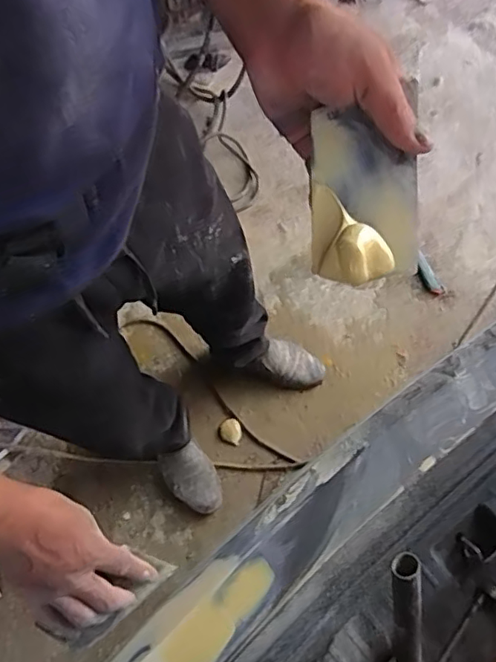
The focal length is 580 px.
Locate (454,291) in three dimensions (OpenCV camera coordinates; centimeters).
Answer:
(52.6, -9.9, 145.2)

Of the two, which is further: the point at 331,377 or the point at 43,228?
the point at 331,377

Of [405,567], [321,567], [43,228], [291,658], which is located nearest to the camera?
[43,228]

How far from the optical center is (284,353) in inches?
52.98

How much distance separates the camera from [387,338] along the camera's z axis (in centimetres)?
141.6

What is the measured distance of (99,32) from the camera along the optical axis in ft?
1.02

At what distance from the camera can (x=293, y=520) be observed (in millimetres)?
651

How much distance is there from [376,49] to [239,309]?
605 mm

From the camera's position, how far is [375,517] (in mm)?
639

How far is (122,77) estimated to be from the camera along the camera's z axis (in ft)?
1.15

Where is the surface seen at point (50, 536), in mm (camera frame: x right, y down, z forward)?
(-184, 191, 533)

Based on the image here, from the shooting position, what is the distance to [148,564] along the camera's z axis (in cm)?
59.9

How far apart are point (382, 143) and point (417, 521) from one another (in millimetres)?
406

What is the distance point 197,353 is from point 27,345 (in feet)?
2.67

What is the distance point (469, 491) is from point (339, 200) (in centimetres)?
39.2

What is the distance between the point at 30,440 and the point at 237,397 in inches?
19.07

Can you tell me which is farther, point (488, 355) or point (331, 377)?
point (331, 377)

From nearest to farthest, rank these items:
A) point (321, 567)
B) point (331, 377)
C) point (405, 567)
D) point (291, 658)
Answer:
1. point (405, 567)
2. point (291, 658)
3. point (321, 567)
4. point (331, 377)

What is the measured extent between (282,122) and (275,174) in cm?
123.6

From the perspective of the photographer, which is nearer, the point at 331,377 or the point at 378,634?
the point at 378,634

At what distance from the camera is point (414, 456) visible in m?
0.67

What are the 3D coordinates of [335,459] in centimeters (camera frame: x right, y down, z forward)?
(10.6, 15.7, 68.6)

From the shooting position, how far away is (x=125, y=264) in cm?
64.2
